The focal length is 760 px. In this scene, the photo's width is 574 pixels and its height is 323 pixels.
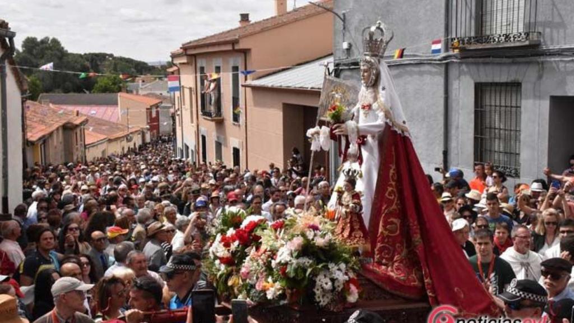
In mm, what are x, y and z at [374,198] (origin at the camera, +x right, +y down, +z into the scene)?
(669, 280, 5781)

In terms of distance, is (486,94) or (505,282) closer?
(505,282)

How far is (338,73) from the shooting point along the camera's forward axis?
1739 centimetres

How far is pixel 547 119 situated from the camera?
448 inches

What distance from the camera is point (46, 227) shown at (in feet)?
24.2

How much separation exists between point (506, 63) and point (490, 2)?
123cm

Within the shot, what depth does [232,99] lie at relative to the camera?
26.0m

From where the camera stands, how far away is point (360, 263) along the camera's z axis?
5207mm

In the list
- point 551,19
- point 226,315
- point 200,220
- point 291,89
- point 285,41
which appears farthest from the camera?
point 285,41

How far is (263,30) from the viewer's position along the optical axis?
23.0 metres

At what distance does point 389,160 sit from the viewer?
5.84 m

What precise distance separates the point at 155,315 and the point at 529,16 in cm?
882

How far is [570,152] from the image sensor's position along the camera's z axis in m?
11.6

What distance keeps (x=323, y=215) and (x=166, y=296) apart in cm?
128

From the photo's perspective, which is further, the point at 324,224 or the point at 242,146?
the point at 242,146

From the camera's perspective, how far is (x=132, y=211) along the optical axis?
10.6 m

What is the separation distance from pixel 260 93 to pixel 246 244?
17.6m

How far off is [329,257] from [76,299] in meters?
1.73

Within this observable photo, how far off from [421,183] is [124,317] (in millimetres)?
2421

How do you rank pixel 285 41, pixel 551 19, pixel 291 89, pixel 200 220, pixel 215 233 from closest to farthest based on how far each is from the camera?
pixel 215 233 → pixel 200 220 → pixel 551 19 → pixel 291 89 → pixel 285 41

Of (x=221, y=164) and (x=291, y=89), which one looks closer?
(x=291, y=89)

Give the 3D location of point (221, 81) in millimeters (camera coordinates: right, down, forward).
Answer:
(-2287, -2817, 26562)

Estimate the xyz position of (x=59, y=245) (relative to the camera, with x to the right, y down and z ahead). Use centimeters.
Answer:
(-242, 90, 809)
